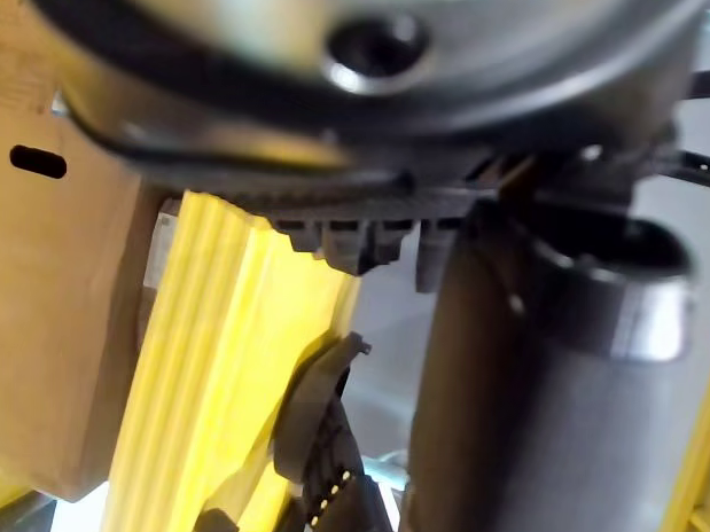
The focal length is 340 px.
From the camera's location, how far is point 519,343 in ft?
0.152

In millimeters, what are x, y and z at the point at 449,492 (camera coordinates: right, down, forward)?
(17, 40, 58)

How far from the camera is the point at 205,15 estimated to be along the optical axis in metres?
0.042

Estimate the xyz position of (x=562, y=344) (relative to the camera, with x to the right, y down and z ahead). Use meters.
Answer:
(0.027, 0.010, 0.042)

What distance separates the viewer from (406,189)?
5.9 cm

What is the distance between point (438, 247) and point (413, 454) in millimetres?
56

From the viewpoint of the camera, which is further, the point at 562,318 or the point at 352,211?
the point at 352,211

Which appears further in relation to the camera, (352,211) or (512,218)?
(352,211)

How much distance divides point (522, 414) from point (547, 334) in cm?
1.3

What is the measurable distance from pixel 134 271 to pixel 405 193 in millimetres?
421

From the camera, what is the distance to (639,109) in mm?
47

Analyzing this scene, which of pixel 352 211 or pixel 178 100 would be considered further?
pixel 352 211

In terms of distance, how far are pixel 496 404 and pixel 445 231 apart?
0.054m

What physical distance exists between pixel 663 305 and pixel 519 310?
0.016 m

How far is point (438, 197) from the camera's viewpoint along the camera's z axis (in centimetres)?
6.3

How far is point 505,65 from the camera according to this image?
4.3cm

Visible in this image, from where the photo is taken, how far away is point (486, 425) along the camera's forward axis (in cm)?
5.1

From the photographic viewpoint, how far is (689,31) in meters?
0.041

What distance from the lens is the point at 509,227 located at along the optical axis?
1.95 inches

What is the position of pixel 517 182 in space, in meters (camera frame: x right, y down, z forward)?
(0.026, -0.013, 0.054)
